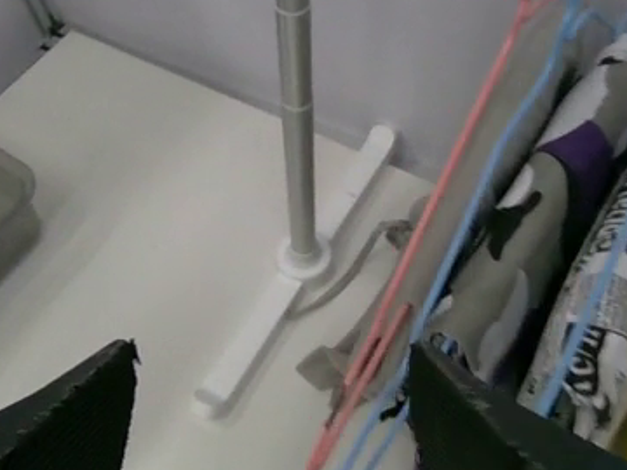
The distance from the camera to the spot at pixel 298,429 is 60.9 cm.
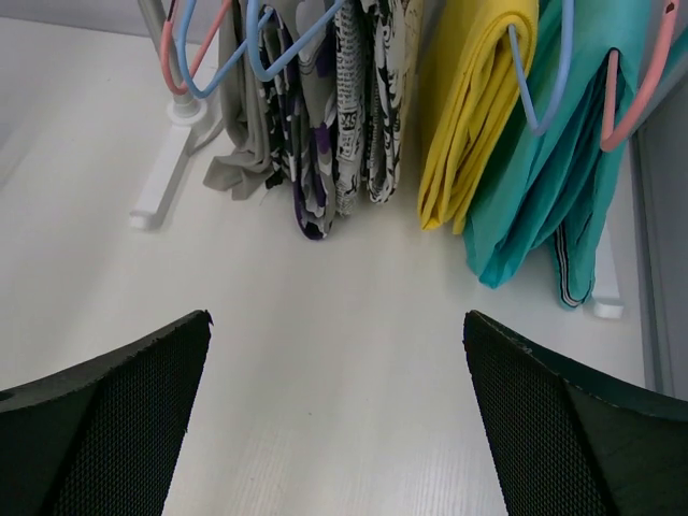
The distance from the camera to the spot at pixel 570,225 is 41.1 cm.
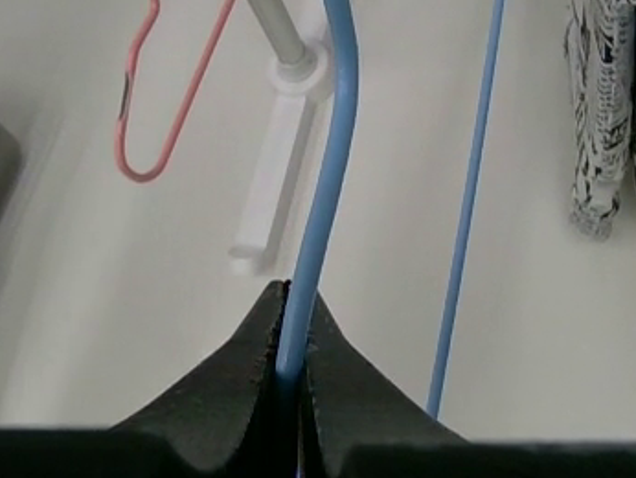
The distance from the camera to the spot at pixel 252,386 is 9.2 cm.
